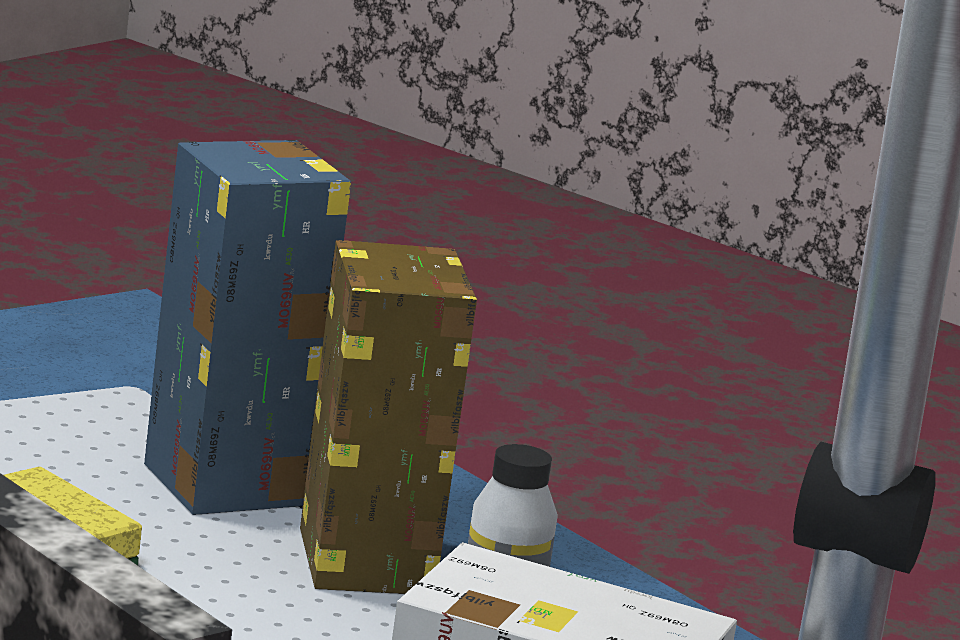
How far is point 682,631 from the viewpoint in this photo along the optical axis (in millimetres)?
1613

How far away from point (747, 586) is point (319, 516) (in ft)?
7.494

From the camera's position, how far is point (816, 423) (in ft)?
14.952

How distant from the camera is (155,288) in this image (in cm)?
471.8

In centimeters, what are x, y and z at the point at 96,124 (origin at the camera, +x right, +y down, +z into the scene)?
(-64.5, -32.9, 544.0)

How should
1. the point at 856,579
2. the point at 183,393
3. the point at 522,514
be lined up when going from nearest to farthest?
the point at 856,579 < the point at 522,514 < the point at 183,393

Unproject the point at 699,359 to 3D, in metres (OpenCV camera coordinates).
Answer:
(0.322, 0.058, 4.743)

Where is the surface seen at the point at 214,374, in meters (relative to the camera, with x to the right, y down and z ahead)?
(-0.148, 0.030, 1.799)

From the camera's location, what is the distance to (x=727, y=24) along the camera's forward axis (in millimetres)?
5192

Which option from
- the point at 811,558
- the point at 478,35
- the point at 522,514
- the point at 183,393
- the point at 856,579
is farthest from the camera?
the point at 478,35

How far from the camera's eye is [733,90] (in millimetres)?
5209

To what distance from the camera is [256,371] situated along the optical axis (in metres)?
1.811

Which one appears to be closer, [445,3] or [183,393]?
[183,393]

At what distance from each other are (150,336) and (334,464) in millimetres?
388

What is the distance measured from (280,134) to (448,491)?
3.818 meters

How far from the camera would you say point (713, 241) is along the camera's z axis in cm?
528.6

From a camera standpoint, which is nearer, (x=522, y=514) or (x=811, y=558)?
(x=522, y=514)

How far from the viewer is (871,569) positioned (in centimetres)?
156.8

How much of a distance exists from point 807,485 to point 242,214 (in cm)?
38.2

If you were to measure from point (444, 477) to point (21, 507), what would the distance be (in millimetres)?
826

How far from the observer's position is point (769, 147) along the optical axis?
5.190 m

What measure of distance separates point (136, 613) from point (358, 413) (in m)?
0.853

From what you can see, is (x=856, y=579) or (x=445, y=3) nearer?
(x=856, y=579)
